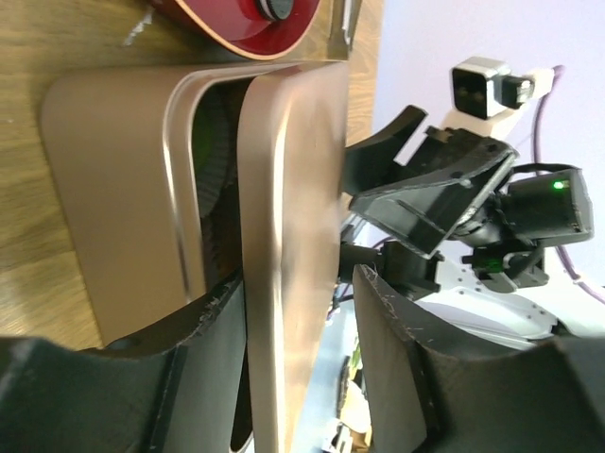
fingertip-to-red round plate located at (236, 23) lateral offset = left 1.6 in
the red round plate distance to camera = 8.9 in
